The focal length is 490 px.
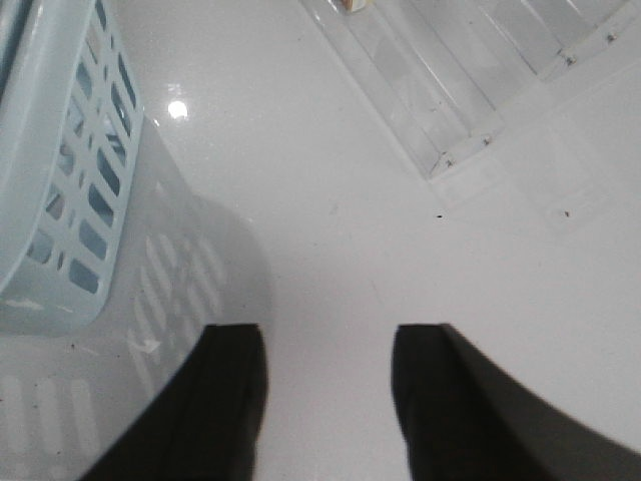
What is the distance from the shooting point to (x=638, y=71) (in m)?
0.382

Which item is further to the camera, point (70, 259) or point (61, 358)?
point (61, 358)

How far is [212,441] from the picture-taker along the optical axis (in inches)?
3.11

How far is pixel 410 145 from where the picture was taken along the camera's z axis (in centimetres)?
34.8

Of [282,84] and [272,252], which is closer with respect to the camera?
[272,252]

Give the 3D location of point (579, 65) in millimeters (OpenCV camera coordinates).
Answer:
(200, -124, 380)

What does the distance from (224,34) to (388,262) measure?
0.675 feet

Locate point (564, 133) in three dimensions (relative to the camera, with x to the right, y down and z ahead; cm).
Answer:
(17.9, -6.9, 36.0)

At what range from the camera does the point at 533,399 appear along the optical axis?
8.6 cm

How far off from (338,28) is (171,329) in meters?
0.248

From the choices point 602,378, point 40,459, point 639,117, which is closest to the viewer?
point 40,459

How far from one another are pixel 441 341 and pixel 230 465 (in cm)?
5.5

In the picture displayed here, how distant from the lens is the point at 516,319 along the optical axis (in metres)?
0.316

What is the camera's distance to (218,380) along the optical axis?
9.4 centimetres

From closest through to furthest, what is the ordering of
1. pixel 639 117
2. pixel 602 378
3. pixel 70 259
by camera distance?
pixel 70 259 < pixel 602 378 < pixel 639 117

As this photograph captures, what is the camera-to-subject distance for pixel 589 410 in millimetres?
302

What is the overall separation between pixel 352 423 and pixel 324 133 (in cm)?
19.0

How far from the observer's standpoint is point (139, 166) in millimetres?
329

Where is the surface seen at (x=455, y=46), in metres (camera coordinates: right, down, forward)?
(0.105, -0.138, 0.377)

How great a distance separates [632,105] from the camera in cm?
37.2

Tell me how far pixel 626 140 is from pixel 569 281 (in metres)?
0.120

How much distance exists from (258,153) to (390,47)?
13.2 cm

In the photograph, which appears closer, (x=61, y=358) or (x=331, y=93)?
(x=61, y=358)
